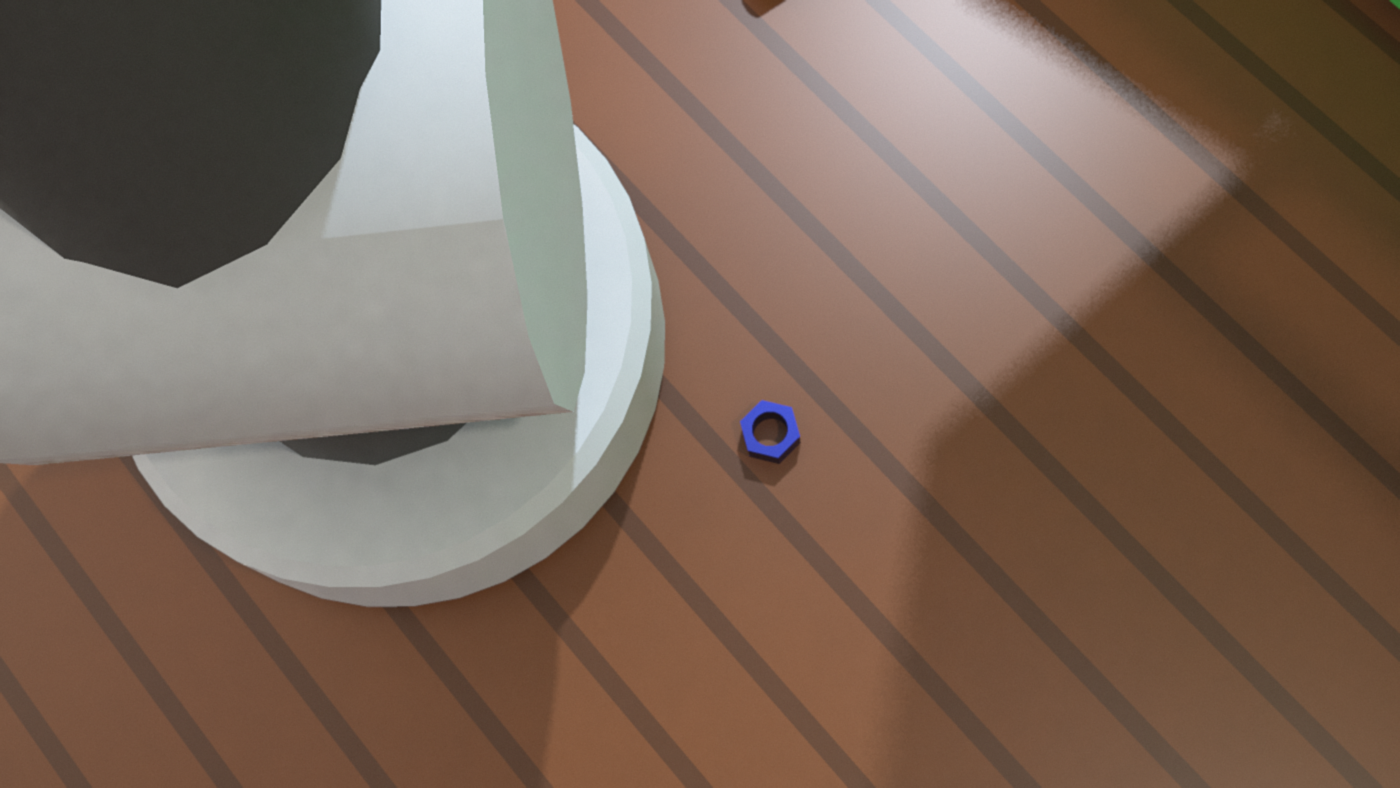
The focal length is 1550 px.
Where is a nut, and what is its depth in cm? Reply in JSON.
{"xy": [761, 415], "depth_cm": 37.3}
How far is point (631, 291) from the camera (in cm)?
35.3
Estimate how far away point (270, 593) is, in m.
0.377
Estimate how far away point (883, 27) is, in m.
0.406
